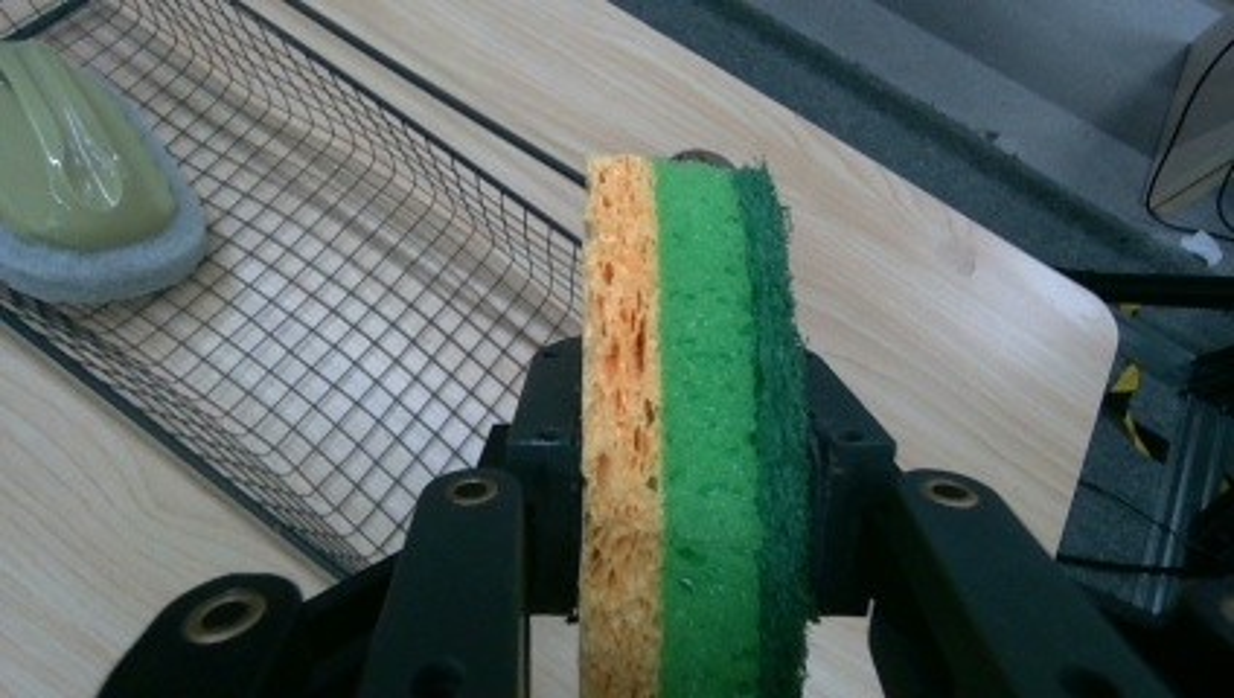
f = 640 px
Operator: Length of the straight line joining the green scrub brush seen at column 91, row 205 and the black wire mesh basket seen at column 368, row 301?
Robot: 10.9 centimeters
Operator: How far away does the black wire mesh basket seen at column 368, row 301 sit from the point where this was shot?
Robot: 30.2 centimeters
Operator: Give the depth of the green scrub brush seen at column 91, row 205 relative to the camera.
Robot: 24.8 centimeters
